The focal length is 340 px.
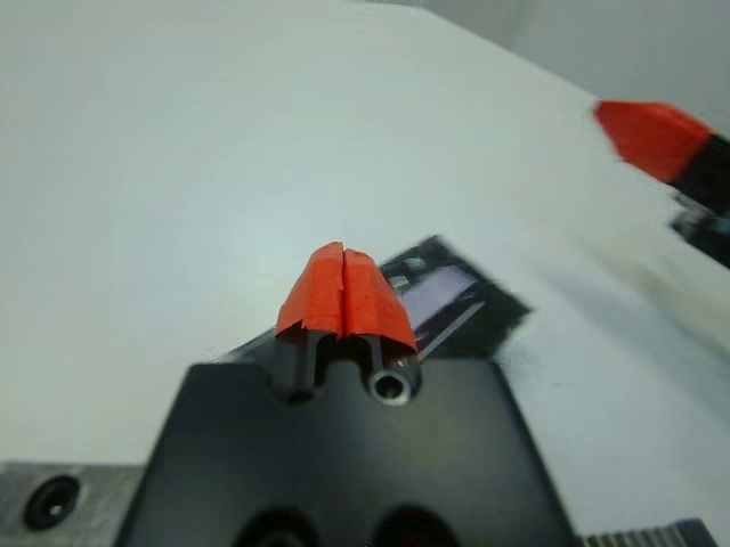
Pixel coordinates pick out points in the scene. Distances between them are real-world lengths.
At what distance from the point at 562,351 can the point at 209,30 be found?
0.450 meters

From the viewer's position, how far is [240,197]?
0.661ft

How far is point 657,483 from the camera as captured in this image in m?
0.141

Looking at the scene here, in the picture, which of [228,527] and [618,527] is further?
[618,527]

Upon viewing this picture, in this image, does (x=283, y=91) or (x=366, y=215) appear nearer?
(x=366, y=215)

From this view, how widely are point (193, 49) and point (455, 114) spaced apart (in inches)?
10.91

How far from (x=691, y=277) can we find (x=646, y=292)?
0.250 ft

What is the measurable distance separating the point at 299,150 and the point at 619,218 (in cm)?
29.2

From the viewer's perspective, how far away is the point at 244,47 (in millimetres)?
361

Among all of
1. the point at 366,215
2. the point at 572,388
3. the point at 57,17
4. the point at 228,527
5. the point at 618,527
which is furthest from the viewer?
the point at 57,17

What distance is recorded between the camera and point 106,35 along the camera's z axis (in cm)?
30.4

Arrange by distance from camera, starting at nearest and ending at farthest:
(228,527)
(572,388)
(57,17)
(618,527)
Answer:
(228,527) < (618,527) < (572,388) < (57,17)

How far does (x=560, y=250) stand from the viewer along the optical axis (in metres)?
0.247

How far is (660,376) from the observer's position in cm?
18.5

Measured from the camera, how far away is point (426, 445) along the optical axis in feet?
0.158

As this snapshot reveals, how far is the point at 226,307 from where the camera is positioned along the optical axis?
0.150 metres

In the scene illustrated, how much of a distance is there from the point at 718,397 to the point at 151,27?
54.0 cm

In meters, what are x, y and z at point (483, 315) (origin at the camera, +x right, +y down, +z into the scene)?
(0.062, 0.013, 0.152)

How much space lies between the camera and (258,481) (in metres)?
0.044

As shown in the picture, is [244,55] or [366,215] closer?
[366,215]

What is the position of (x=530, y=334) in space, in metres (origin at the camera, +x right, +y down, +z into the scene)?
(0.100, 0.025, 0.183)

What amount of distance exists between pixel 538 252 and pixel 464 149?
0.138 meters

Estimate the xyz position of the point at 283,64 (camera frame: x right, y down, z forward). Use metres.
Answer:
(-0.062, -0.232, 0.357)
